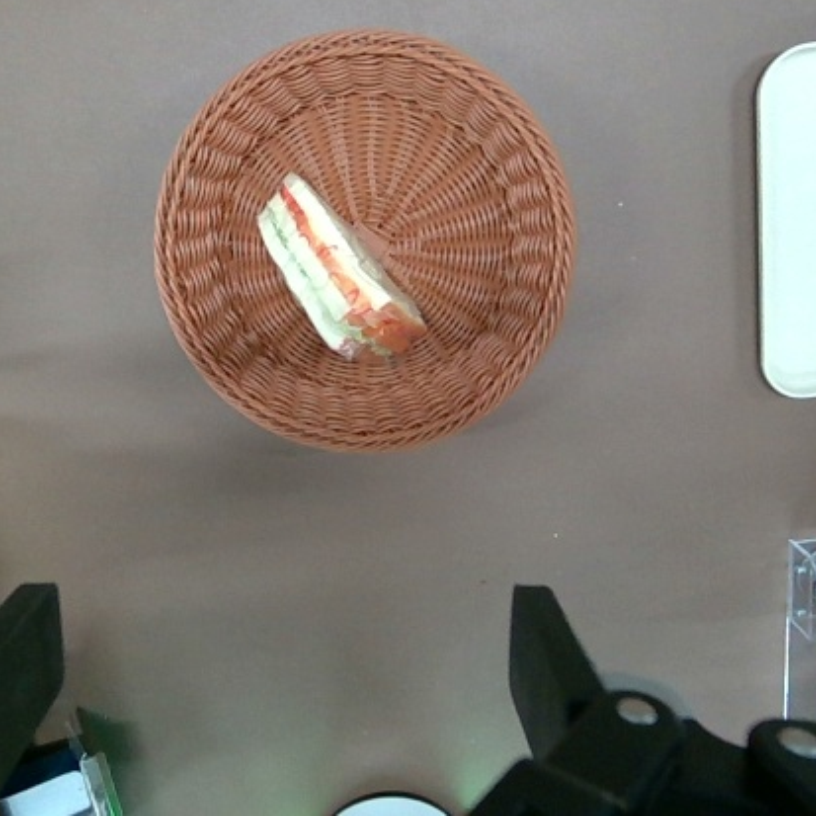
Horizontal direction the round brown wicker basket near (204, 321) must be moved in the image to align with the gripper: right.
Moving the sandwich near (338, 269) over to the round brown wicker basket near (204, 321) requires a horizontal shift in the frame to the left.
